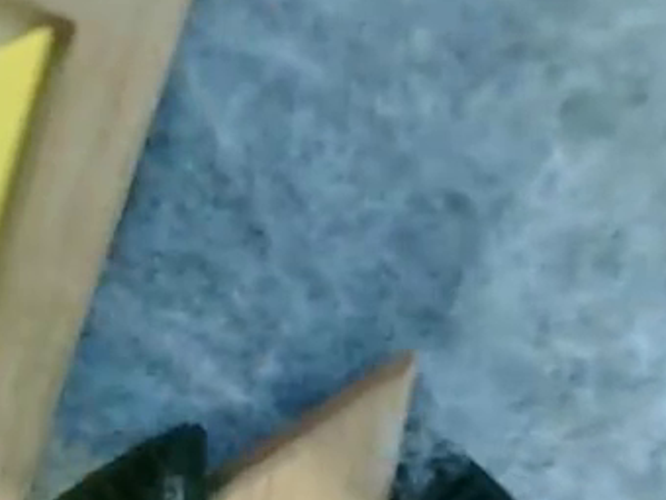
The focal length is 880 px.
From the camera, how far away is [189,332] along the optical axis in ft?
0.362

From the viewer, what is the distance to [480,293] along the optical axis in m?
0.109

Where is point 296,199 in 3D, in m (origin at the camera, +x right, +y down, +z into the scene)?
(-0.004, -0.006, 0.104)

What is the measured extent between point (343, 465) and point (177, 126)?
0.149 feet

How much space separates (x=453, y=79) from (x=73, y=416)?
6.4 centimetres

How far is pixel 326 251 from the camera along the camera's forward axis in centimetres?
10.7

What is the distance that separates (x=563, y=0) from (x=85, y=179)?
5.4 cm

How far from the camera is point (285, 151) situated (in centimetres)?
10.2

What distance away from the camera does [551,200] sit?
106 millimetres

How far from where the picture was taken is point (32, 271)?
9.6 centimetres

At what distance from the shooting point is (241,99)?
0.100m

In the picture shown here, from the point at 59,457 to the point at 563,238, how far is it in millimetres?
71

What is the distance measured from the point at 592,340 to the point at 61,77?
0.231 ft

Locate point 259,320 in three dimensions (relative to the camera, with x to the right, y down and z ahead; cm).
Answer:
(-0.9, 0.9, 11.0)

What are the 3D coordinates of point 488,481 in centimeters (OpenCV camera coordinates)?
(2.0, 2.9, 11.2)

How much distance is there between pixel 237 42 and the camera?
3.85 inches

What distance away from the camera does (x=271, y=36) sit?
9.8 cm

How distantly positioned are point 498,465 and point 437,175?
0.136 ft

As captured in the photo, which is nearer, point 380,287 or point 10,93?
point 10,93
